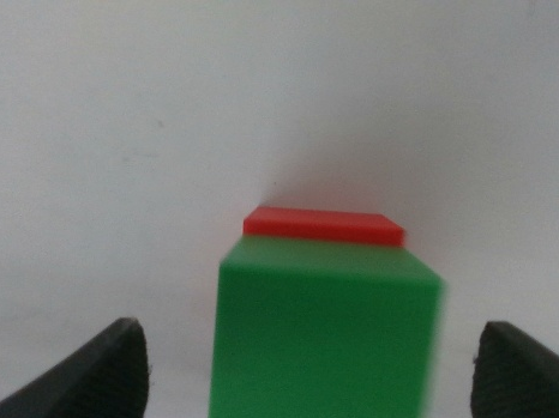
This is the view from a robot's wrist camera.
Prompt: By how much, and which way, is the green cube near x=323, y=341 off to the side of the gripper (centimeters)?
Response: Right by 0.5 centimeters

